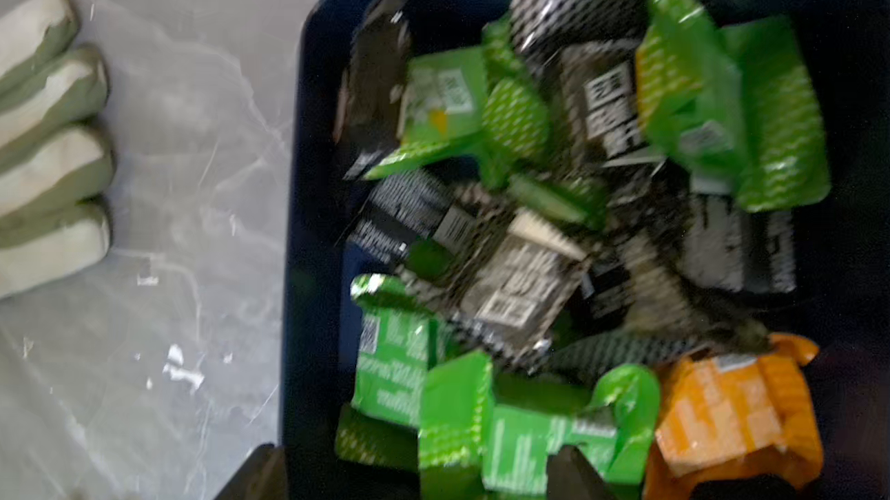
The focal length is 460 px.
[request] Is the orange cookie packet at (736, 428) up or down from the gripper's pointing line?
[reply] Down
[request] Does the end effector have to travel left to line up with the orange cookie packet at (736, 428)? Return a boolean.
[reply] False
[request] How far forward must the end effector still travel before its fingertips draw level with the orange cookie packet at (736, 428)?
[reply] Approx. 5.6 cm
